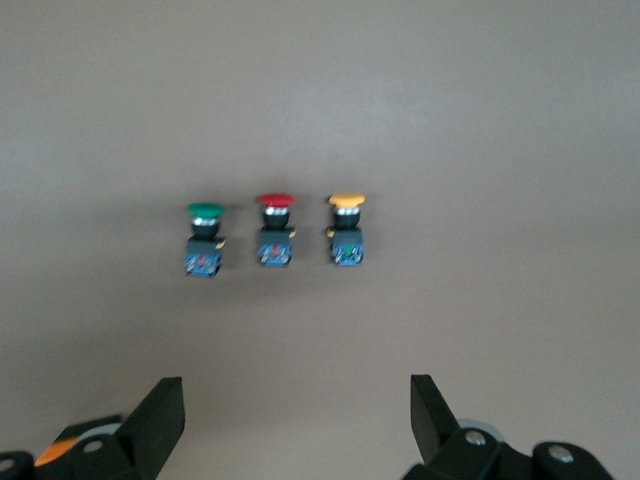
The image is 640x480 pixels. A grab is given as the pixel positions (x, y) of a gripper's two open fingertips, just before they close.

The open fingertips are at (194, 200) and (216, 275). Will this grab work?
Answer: Yes

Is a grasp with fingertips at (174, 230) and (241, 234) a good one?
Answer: Yes

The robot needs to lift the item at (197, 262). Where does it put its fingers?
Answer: [[182, 236], [234, 240]]

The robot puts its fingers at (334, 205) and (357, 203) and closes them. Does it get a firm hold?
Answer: No

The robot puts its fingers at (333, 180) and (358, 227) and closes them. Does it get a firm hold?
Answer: No

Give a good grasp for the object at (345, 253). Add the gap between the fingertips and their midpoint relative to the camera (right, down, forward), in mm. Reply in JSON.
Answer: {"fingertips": [[318, 228], [369, 227]], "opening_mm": 60, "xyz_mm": [25, -16, 450]}

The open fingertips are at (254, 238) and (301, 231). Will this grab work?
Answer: Yes

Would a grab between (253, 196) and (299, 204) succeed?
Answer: Yes

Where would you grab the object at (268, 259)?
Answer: [[252, 228], [304, 229]]

